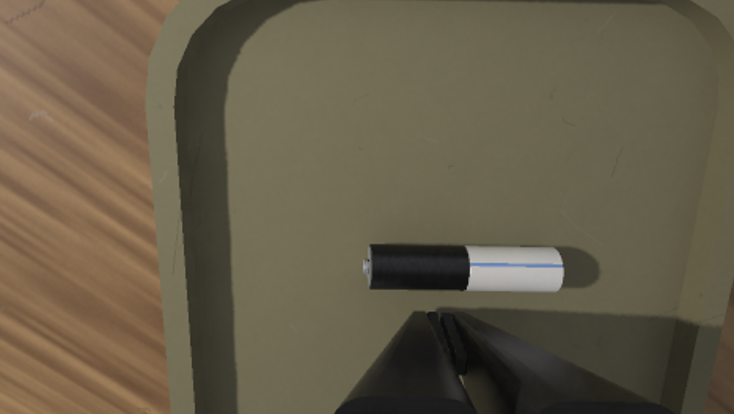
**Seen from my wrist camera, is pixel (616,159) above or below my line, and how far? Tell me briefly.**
A correction of 0.038 m up.

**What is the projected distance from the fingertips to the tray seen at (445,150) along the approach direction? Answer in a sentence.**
It's 0.006 m.

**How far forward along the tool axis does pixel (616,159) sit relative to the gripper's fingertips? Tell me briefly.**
Close to 0.008 m.

